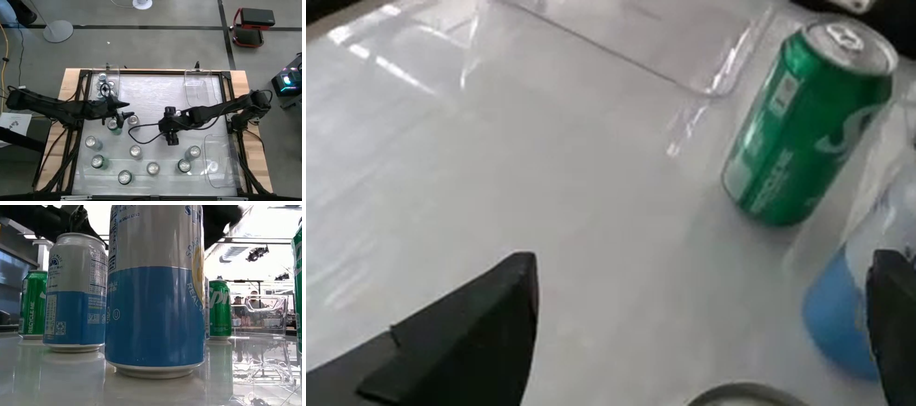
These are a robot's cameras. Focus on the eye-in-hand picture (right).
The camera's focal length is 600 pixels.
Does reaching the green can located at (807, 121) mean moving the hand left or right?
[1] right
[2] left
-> [1]
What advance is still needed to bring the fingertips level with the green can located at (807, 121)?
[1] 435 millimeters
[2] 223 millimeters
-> [2]
